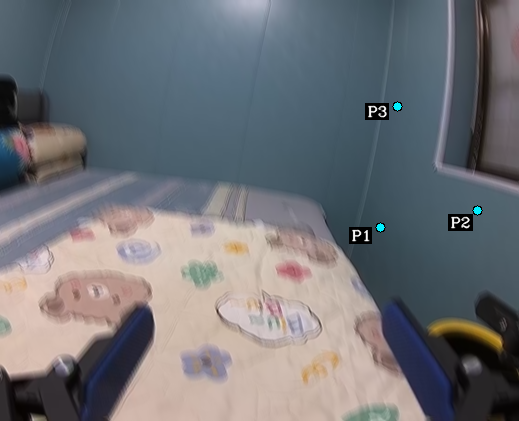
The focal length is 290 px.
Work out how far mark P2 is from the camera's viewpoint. 0.71m
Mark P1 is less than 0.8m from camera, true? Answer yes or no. No
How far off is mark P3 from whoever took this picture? 1.47m
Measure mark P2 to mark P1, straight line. 0.81m
